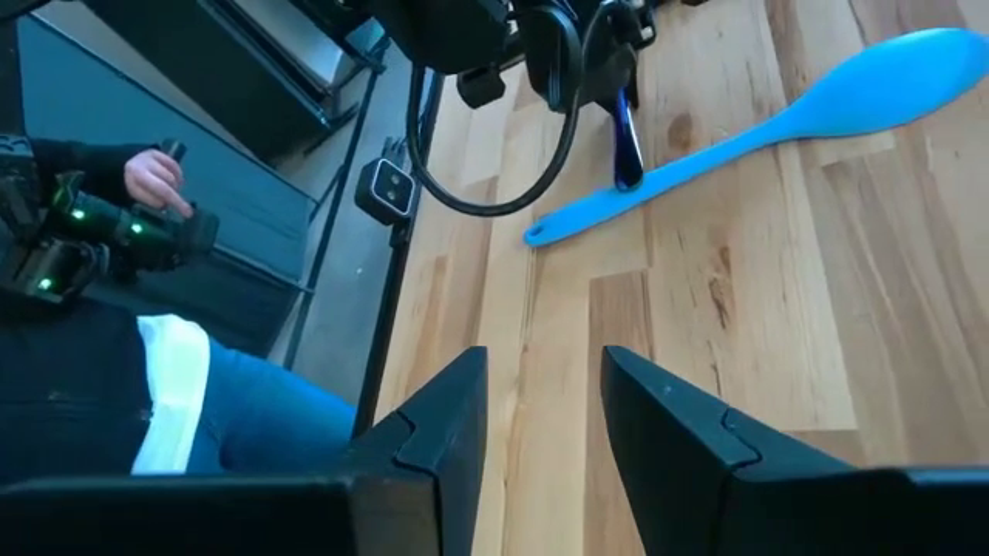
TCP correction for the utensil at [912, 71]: right: 209 millimeters / up: 66 millimeters
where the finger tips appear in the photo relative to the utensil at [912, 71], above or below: below
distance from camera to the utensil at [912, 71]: 267 millimeters
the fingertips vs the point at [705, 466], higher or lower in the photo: higher
